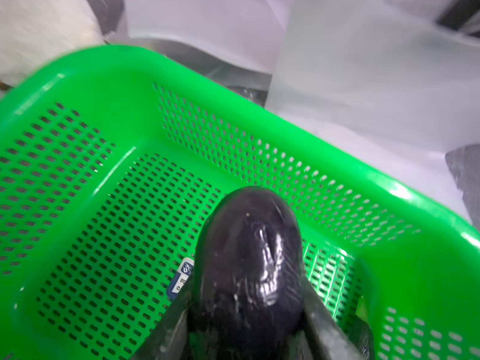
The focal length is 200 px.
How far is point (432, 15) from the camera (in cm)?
12.6
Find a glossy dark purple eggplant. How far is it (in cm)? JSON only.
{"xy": [249, 274], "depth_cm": 6.1}
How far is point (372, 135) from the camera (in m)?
0.28
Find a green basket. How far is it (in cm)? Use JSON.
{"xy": [97, 167], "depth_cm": 21.5}
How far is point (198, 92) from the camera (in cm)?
16.5
